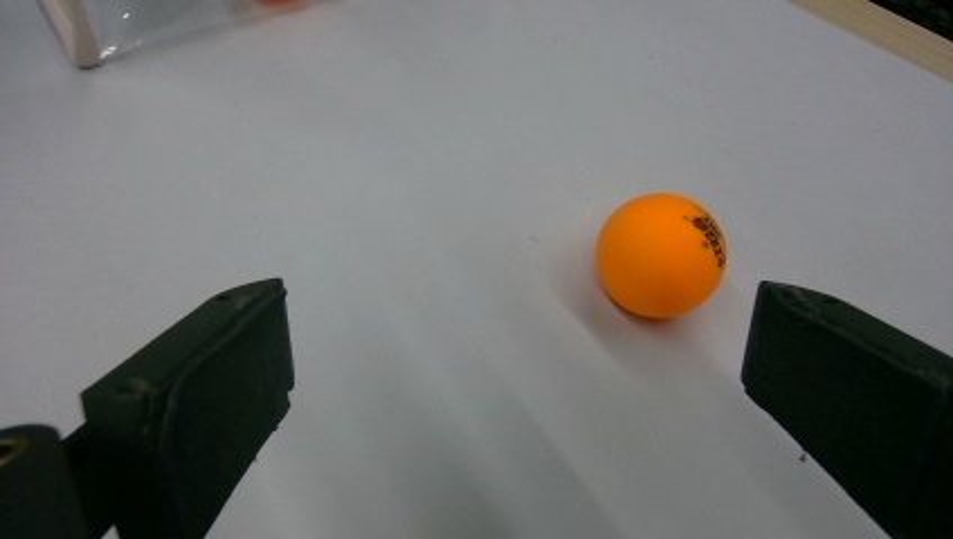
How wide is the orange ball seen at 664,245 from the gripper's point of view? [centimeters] 3.7 cm
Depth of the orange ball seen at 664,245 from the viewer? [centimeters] 14.1 cm
